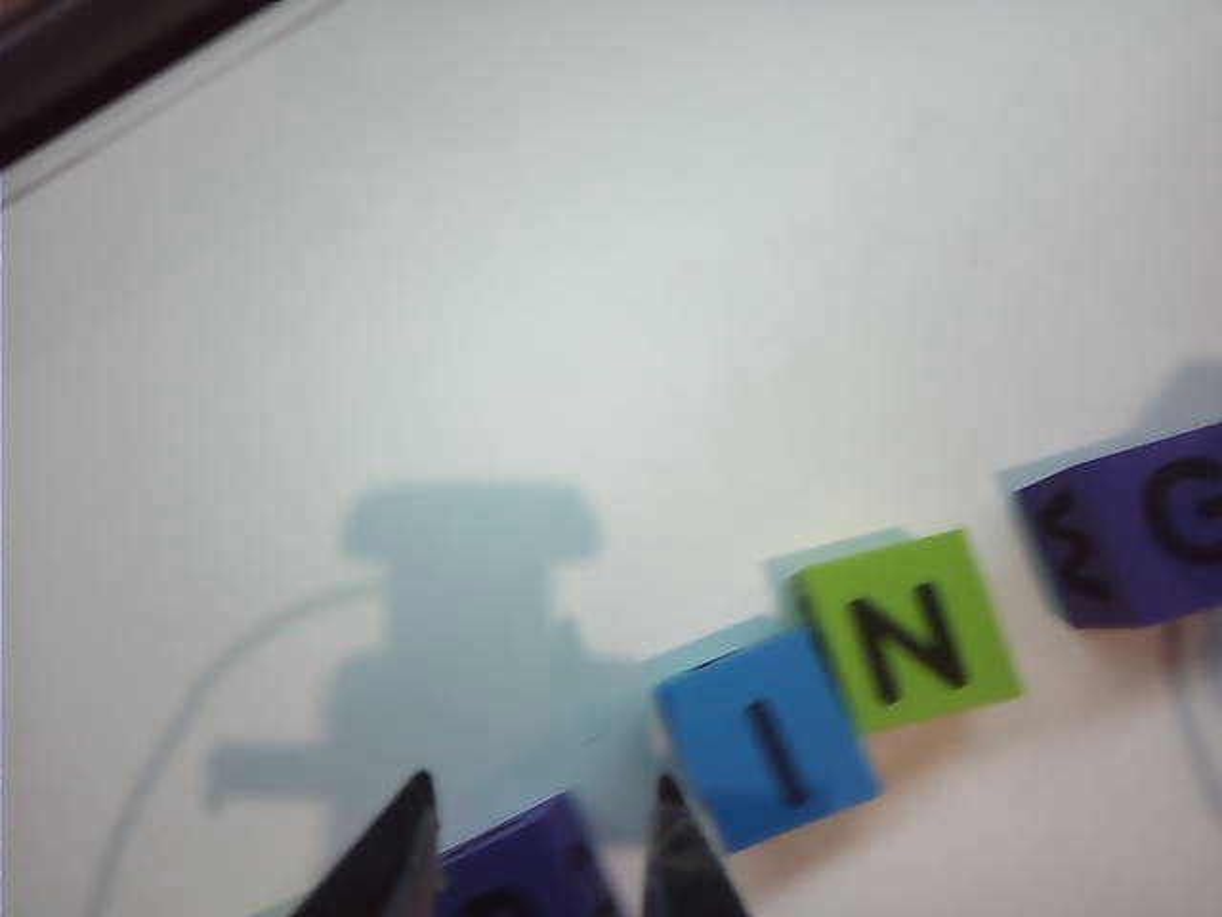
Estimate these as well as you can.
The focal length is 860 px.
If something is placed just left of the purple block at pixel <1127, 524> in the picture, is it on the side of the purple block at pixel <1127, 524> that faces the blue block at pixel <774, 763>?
Yes
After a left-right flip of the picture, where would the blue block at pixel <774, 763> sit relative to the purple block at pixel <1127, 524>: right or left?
Right
